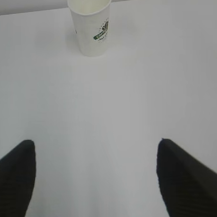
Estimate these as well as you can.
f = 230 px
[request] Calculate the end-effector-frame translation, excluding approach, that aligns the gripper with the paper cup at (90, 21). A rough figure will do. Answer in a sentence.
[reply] Slide 1 cm to the left and 5 cm up.
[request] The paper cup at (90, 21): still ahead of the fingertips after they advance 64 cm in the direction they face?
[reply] no
